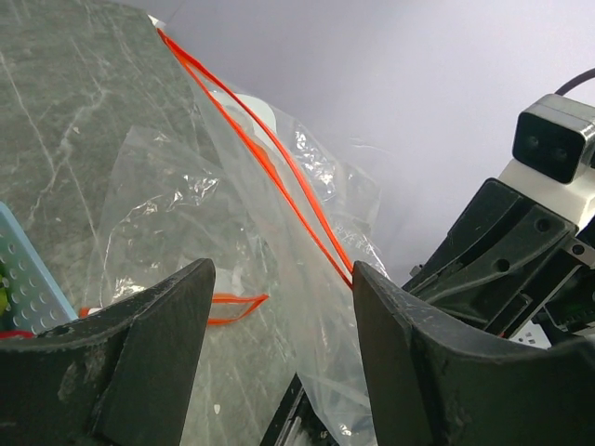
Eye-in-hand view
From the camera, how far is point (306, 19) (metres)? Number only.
0.687
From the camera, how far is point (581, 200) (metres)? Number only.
0.214
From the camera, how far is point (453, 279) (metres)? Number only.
0.209
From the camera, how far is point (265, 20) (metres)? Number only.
0.714
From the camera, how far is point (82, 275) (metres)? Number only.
0.374
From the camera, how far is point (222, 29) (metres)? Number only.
0.749
